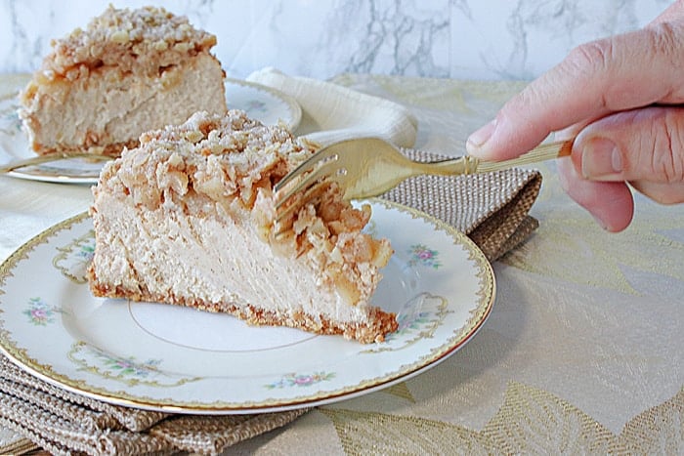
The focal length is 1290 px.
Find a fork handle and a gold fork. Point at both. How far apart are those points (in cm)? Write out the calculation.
Fork handle: pixel (496, 165), depth ≈ 48.3 cm
Gold fork: pixel (382, 170), depth ≈ 48.9 cm
Offset across the image ≈ 4.3 cm
Depth offset = 48.9 - 48.3 = 0.6 cm
Total distance = sqrt(offset across the image^2 + depth offset^2) = sqrt(4.3^2 + 0.6^2) = 4.3 cm
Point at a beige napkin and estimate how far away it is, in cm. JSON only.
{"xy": [342, 109], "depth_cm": 74.5}
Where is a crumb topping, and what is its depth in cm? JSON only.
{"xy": [246, 188], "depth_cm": 46.8}
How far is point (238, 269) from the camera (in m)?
0.488
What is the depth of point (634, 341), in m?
0.484
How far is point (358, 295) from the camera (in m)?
0.466
